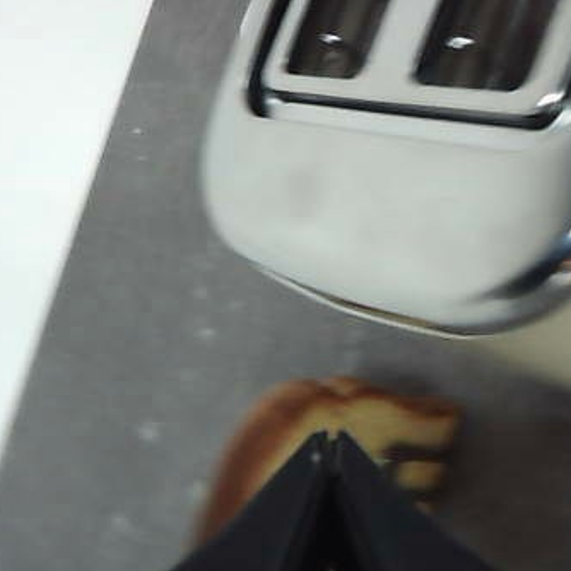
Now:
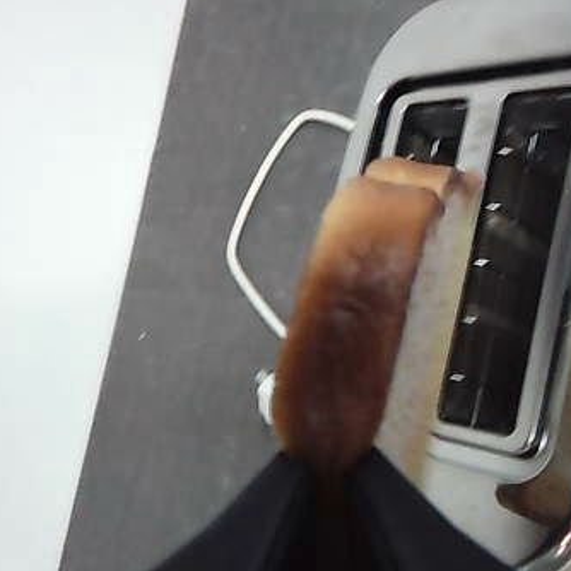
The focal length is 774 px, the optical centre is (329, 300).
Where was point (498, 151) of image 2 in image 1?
out of view
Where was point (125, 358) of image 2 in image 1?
[122, 161]
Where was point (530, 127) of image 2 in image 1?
out of view
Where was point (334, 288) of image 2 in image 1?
moved
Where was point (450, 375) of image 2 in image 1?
[446, 34]
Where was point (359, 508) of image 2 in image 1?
on the gripper
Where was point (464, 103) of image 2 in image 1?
out of view
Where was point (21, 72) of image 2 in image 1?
out of view
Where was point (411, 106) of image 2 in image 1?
out of view
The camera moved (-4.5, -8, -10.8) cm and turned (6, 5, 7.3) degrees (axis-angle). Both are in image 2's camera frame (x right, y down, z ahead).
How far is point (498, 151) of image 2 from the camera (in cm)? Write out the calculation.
In image 1: out of view, so can't triangulate
Depth ≈ 33.0 cm
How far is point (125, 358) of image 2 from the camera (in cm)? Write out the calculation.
In image 1: (122, 161)
Lens distortion: small
With the camera's turn undone = (122, 161) rotated by (-6, -5, -7.3) degrees = (39, 273)
Disparity in x = 39 - 125 = -86 px
Pixels from centre = 39 - 329 = -290 px
Depth = (focal length * move right - pixels from centre * move ahead) / disparity = (774 * (-4.5) - (-290) * (-10.8)) / (-86) = (-3483 - 3132) / (-86) = -6615 / (-86) = 76.9 cm
